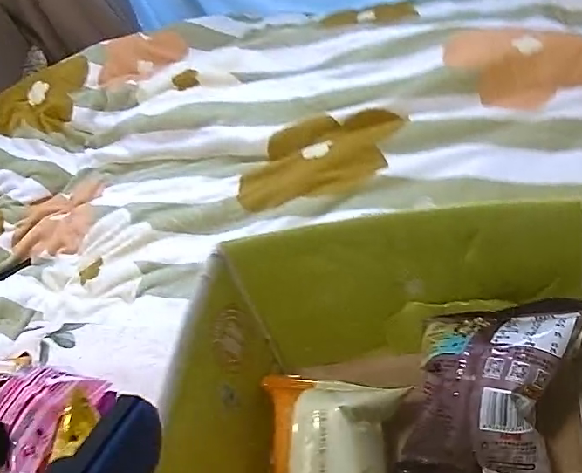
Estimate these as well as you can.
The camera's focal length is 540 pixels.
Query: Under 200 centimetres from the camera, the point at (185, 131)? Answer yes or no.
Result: Yes
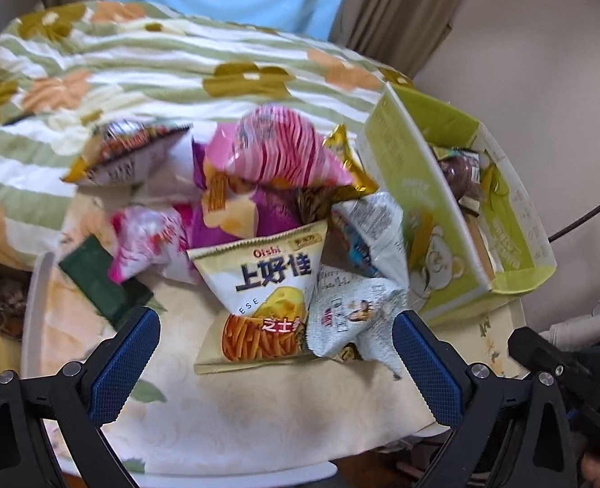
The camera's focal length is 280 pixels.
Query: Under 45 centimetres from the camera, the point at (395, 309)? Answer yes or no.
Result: Yes
